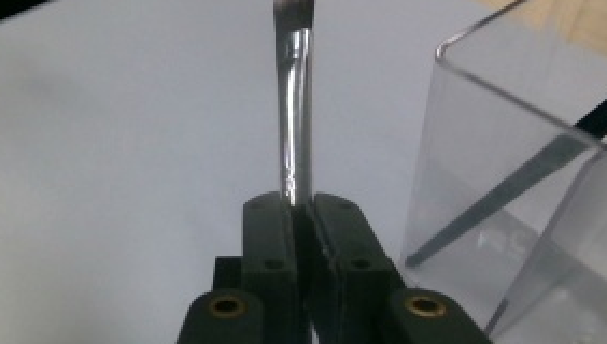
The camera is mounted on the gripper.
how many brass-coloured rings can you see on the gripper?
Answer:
There are two brass-coloured rings.
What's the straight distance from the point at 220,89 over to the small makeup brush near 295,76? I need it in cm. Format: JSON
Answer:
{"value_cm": 19.5}
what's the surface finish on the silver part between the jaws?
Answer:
smooth, shiny metal
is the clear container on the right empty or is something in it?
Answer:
It has a dark, stick-like object leaning in it.
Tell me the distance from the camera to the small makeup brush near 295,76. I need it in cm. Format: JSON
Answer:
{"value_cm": 9.7}
